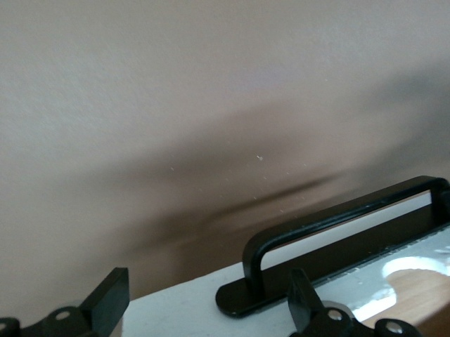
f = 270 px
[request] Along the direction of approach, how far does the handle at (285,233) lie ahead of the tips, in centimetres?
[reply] 1.9
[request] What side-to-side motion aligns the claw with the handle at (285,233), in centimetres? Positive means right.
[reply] 4.9
